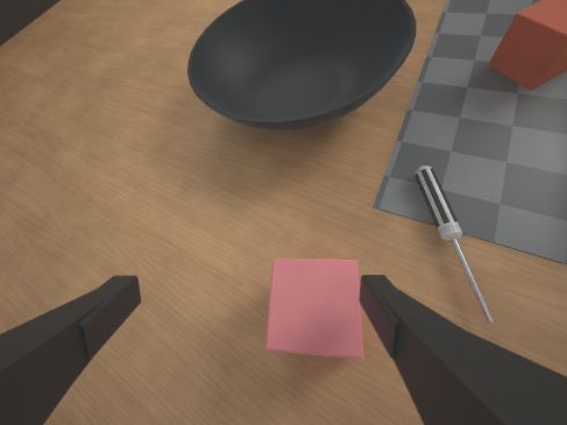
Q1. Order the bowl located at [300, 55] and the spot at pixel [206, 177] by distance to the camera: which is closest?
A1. The spot at pixel [206, 177]

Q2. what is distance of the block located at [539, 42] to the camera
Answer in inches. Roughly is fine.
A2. 7 inches

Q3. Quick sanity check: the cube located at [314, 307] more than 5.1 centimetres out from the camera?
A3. Yes

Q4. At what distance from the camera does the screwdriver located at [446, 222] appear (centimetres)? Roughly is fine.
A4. 17 centimetres

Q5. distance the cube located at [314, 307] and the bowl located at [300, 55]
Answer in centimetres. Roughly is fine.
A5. 26 centimetres

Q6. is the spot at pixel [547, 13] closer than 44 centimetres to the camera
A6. Yes

